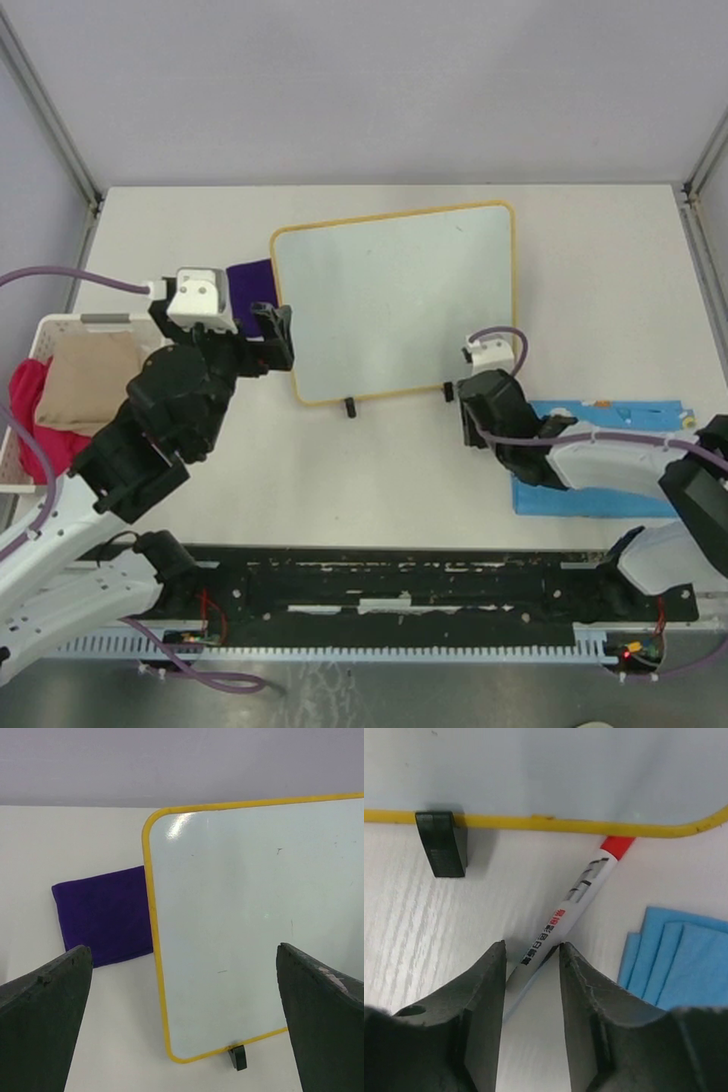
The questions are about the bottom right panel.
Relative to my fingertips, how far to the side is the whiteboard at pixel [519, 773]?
0.4 cm left.
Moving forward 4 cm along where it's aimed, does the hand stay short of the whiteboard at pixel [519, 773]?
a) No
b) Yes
a
